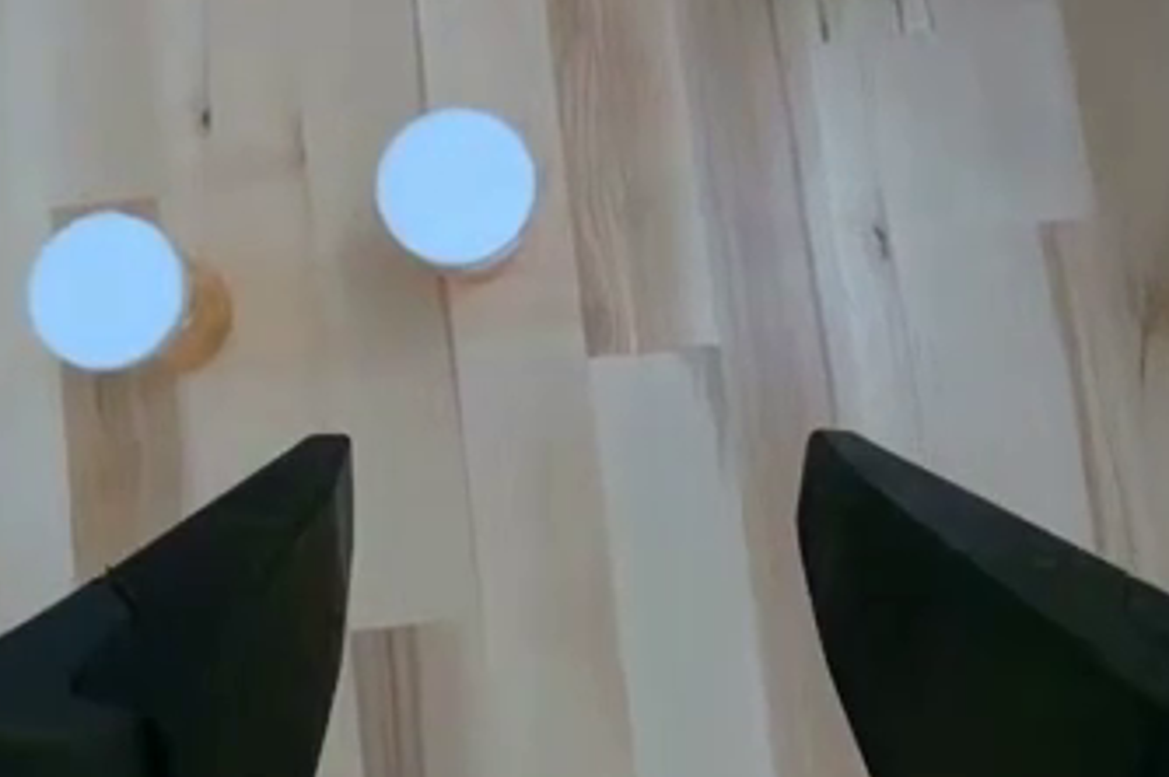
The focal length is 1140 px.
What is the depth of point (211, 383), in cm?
38.3
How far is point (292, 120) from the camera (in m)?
0.39
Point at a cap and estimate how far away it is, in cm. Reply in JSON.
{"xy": [106, 285], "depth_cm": 32.1}
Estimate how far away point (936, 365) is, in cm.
37.4
